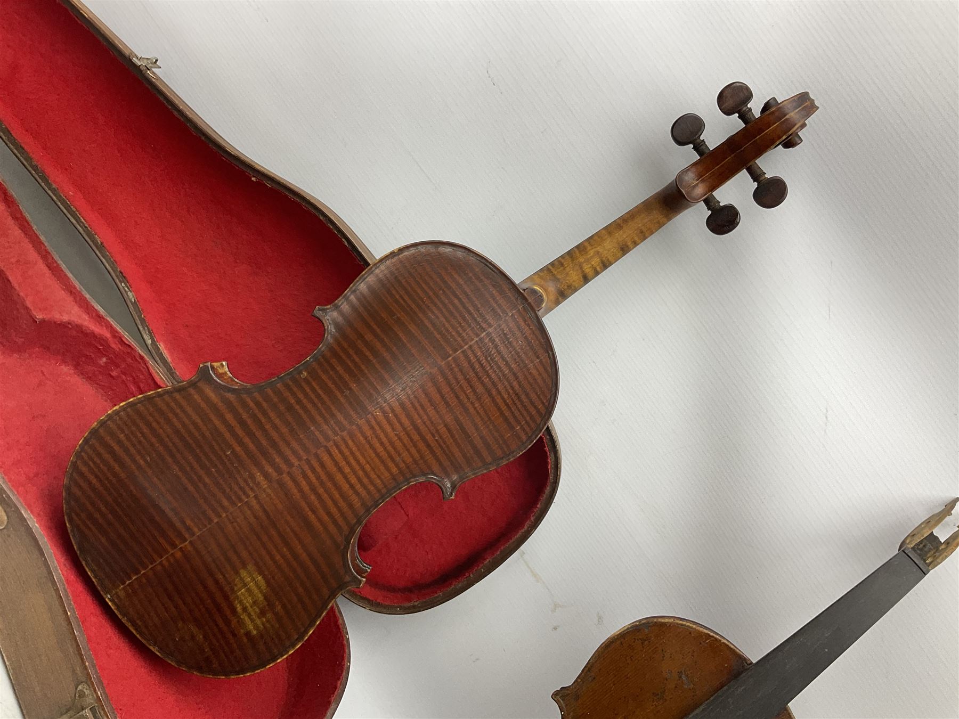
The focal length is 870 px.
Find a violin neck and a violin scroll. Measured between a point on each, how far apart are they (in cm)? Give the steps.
Violin neck: pixel (601, 249), depth ≈ 59.6 cm
Violin scroll: pixel (743, 144), depth ≈ 58.8 cm
Gap across the image ≈ 11.8 cm
Depth gap = 59.6 - 58.8 = 0.8 cm
Total distance = √(gap across the image² + depth gap²) = √(11.8² + 0.8²) = 11.8 cm
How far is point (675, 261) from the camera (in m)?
0.674
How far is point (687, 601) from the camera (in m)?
0.691
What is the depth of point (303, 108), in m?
0.673
